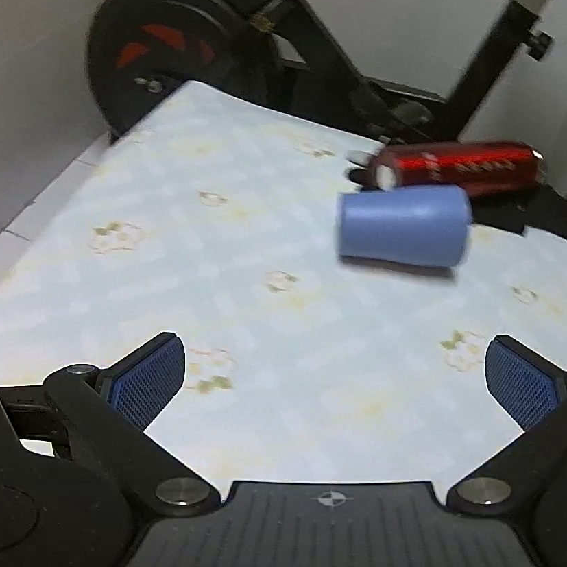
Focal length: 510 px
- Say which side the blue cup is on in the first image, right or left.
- Right
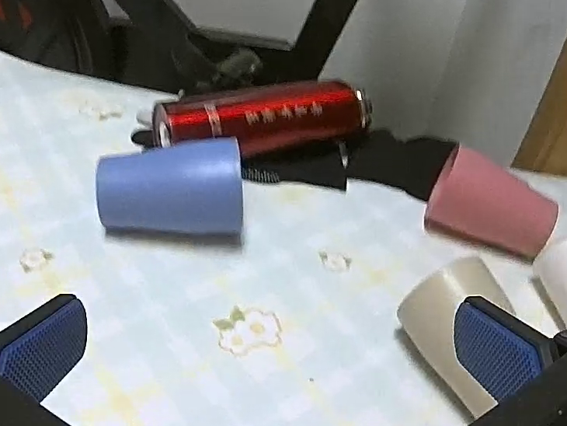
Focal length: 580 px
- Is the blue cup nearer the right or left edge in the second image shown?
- Left
